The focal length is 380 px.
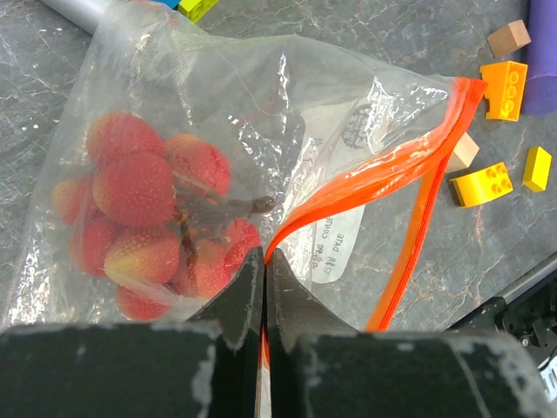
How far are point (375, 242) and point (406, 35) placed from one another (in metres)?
0.24

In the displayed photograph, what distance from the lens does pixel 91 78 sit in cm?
27.1

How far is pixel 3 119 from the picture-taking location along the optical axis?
0.25 meters

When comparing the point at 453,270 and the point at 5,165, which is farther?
the point at 453,270

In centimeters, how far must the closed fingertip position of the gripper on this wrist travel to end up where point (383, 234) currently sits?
23.9

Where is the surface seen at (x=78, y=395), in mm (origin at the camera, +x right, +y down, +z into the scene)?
(-16, 15, 30)

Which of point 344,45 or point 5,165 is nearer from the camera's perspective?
point 5,165

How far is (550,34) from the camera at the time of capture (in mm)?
472

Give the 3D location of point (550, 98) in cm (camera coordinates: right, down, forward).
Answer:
(32.0, -13.0, 44.5)

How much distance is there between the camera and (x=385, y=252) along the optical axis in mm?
361

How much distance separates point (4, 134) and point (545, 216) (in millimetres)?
563

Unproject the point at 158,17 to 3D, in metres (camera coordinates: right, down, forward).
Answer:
(-0.088, -0.140, 0.272)

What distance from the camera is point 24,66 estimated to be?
0.858 feet

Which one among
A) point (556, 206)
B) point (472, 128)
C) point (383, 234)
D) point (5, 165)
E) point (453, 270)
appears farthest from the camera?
point (556, 206)

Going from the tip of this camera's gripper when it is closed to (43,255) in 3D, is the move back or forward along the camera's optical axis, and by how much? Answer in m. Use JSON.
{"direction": "forward", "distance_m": 0.100}

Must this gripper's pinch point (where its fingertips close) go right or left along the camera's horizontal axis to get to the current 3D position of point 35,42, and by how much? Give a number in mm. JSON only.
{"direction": "left", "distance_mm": 171}

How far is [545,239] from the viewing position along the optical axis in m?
0.46

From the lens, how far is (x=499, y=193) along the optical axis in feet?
1.25

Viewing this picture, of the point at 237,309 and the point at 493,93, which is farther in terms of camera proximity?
the point at 493,93

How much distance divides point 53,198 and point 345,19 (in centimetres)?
31.9

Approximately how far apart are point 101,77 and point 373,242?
26.9 cm

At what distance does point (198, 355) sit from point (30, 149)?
28.3 centimetres

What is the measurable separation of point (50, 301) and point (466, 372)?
27.8 centimetres

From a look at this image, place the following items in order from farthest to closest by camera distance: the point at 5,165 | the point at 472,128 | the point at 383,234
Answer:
the point at 472,128 > the point at 383,234 > the point at 5,165

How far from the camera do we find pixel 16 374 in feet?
0.10

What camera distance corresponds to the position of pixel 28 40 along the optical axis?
26.5cm

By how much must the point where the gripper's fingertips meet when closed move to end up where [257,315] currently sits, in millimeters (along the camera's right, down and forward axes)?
(0, 6, -63)
